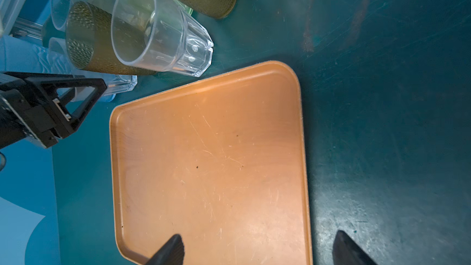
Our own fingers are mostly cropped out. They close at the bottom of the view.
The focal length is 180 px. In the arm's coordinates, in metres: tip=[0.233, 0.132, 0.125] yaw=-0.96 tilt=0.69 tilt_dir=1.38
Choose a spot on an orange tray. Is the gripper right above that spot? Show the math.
Orange tray: at (207, 151)
Where the gripper would land: (303, 191)
Error right in the image ≈ -0.133 m
Error up in the image ≈ 0.035 m
Image right, in the arm's axes = (cos(yaw), sin(yaw)) = (cos(-0.96), sin(-0.96)) = (0.574, -0.819)
Image up, in the arm's axes = (-sin(yaw), cos(yaw)) = (0.819, 0.574)
Move = error right * image right + error up * image up = -0.133 * (0.574, -0.819) + 0.035 * (0.819, 0.574) = (-0.048, 0.129) m
New position = tip + move = (0.233, 0.132) + (-0.048, 0.129) = (0.185, 0.261) m
Length of the move = sqrt((-0.048)^2 + 0.129^2) = 0.138 m
Lined up (within 0.02 m)? 0.138 >= 0.02, so no
